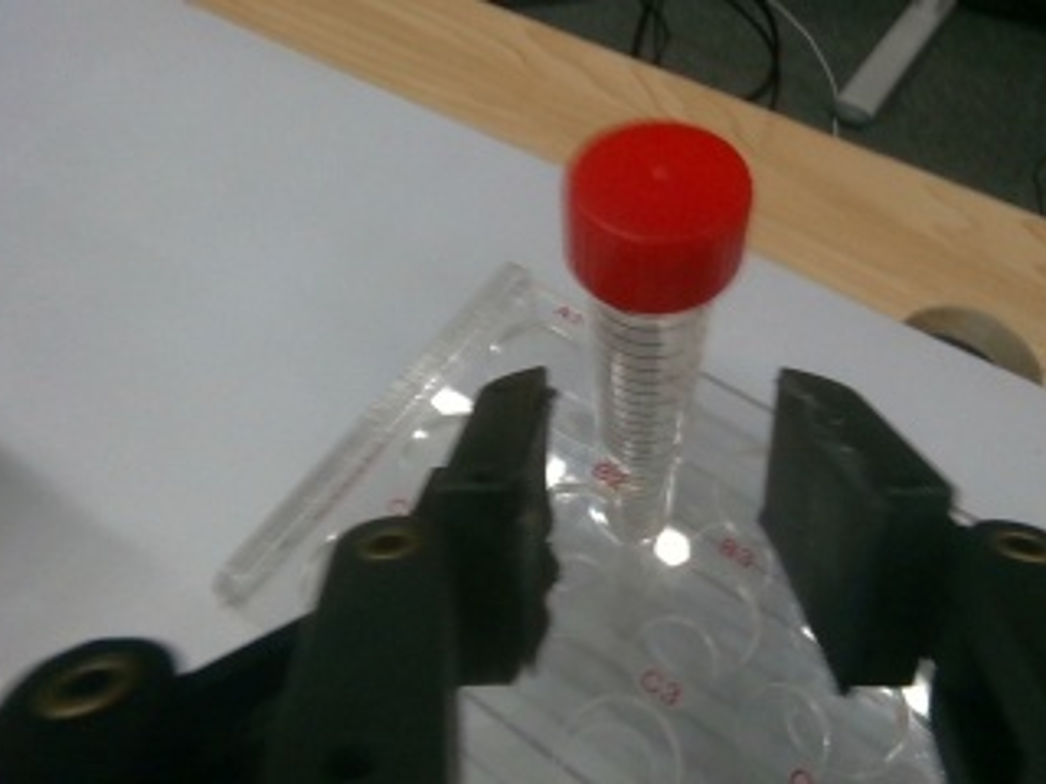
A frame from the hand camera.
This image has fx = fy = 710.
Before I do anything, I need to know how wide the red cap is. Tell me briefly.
About 0.019 metres across.

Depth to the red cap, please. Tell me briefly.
The camera is 0.075 metres from the red cap.

